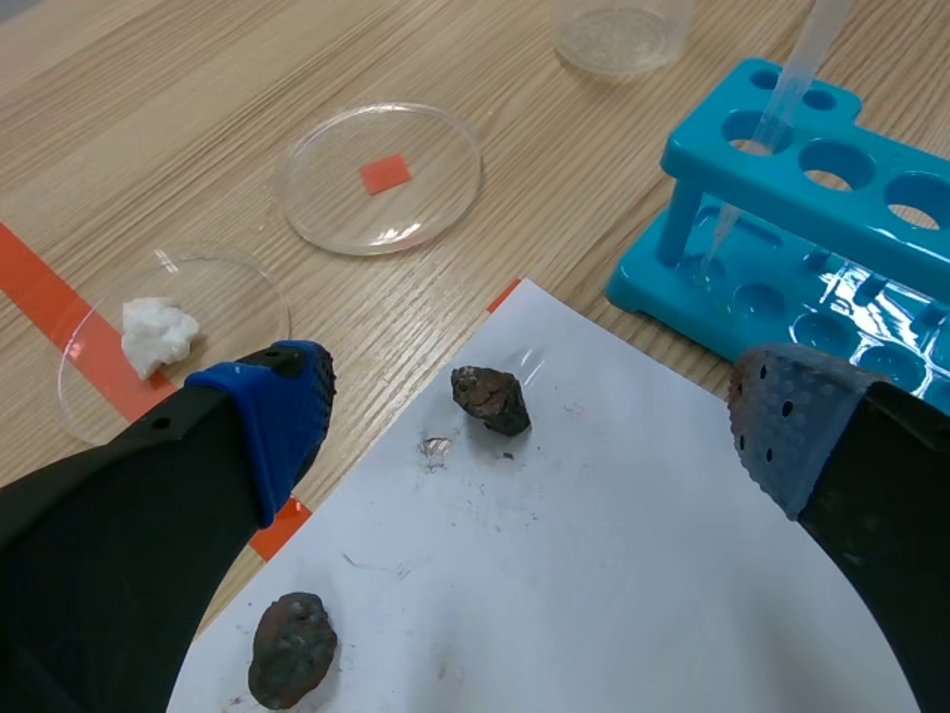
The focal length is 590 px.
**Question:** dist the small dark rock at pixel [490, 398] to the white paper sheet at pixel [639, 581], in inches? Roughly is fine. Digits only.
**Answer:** 3

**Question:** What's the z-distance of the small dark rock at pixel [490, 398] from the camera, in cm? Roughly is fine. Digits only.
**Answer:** 18

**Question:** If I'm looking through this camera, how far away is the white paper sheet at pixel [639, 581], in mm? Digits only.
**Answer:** 172

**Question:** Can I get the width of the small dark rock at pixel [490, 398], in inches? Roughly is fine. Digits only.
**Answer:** 1

